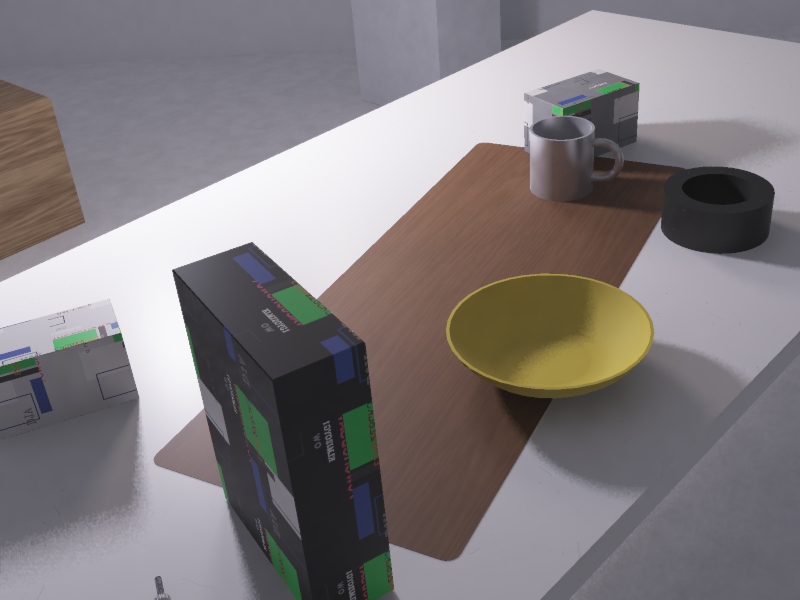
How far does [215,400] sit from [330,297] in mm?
347

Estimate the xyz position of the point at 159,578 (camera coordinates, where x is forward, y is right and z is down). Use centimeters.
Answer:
(69.9, -17.3, 20.0)

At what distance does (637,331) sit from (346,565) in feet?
1.22

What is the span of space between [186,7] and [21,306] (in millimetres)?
3181

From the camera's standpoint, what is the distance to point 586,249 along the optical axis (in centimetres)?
106.2

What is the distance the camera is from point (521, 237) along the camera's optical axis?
109.6cm

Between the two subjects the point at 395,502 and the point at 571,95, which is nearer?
the point at 395,502

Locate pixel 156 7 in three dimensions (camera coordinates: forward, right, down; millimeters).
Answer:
(3973, -993, -1193)

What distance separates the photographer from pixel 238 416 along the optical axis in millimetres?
642

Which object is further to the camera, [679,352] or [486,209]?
[486,209]

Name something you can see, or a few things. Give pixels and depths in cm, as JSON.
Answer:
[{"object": "bowl", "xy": [550, 334], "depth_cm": 92.4}]

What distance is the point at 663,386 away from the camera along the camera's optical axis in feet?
2.80

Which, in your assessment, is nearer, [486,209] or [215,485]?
[215,485]

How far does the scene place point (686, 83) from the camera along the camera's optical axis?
145.5 cm

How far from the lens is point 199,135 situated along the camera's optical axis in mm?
3332

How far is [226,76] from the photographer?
3832mm

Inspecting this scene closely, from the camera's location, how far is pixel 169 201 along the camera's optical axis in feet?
9.54

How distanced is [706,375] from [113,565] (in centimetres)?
51.9
